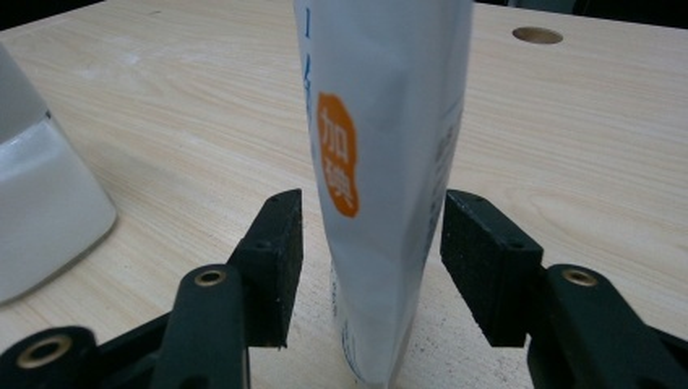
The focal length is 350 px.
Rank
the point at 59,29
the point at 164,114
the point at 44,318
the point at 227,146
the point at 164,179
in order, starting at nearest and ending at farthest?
1. the point at 44,318
2. the point at 164,179
3. the point at 227,146
4. the point at 164,114
5. the point at 59,29

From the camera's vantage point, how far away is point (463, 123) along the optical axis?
0.822 feet

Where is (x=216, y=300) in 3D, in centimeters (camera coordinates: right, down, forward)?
(-2.2, 1.8, 6.0)

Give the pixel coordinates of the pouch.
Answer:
(382, 162)

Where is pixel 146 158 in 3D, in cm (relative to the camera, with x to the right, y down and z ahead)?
(-13.0, -2.4, 23.2)

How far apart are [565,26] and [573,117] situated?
198 mm

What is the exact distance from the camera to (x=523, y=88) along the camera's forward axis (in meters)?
0.287

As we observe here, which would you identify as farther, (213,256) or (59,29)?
(59,29)

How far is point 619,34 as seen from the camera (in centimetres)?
36.6

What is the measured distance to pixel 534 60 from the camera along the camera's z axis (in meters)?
0.323

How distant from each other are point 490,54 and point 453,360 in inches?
11.78

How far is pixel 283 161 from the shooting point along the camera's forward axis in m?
0.226

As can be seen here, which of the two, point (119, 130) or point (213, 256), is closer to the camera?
point (213, 256)

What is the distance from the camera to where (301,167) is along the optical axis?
221 millimetres

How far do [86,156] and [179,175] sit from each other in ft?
0.241

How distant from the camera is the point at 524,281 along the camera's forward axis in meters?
0.072

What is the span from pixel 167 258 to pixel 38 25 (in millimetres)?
444

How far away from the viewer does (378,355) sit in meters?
0.080
